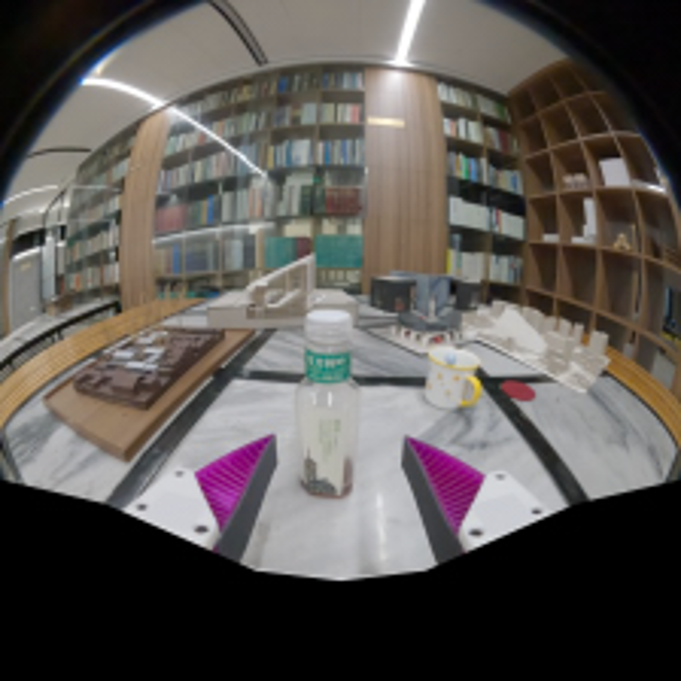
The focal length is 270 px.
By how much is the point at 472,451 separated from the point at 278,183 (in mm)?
2497

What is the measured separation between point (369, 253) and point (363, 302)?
990 mm

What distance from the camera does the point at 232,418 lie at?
41.1 cm

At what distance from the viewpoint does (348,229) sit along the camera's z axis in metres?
2.220

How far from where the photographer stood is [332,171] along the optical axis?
6.786 ft

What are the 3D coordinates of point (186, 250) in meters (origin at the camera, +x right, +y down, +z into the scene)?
(-1.590, -0.917, 2.301)

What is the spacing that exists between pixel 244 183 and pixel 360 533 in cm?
267.2

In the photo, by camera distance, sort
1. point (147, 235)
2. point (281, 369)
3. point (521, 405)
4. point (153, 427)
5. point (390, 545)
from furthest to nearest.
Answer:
1. point (147, 235)
2. point (281, 369)
3. point (521, 405)
4. point (153, 427)
5. point (390, 545)

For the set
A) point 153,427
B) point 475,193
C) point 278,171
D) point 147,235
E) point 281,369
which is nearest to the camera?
point 153,427

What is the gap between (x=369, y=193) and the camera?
208.4cm

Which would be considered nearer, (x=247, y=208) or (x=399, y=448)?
(x=399, y=448)

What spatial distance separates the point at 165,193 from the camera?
207.9 cm

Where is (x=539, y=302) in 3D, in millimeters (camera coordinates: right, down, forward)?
(2172, -405, 2279)

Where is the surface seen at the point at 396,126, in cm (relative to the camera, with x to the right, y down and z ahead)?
(52.3, -200.2, 183.7)

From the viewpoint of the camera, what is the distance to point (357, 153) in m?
1.967

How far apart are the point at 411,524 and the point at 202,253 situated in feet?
9.057

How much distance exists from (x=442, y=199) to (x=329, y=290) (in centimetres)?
166.6

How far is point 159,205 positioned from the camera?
212.8 centimetres

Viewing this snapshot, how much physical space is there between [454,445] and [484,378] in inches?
11.07

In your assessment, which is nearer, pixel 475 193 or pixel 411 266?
pixel 411 266

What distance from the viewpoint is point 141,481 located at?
0.234 metres

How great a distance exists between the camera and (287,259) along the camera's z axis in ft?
7.626
